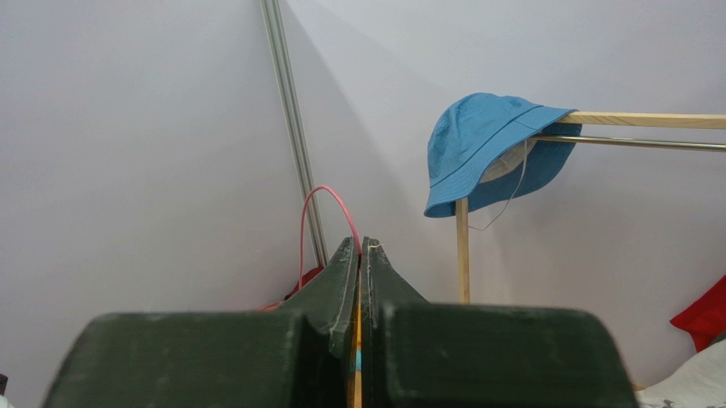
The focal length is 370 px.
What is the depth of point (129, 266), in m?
0.788
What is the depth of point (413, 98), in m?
0.811
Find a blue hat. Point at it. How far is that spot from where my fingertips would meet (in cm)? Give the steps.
Where the fingertips would meet: pixel (356, 244), depth ≈ 14.9 cm
Blue hat: pixel (485, 125), depth ≈ 53.3 cm
Forward = object depth − fingertip depth = 53.3 − 14.9 = 38.4 cm
Right of the fingertips ≈ 18.6 cm
Down from the fingertips ≈ -13.0 cm
Total distance = √(forward² + right² + down²) = √(38.4² + 18.6² + (-13.0)²) = 44.6 cm
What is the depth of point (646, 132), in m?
0.515
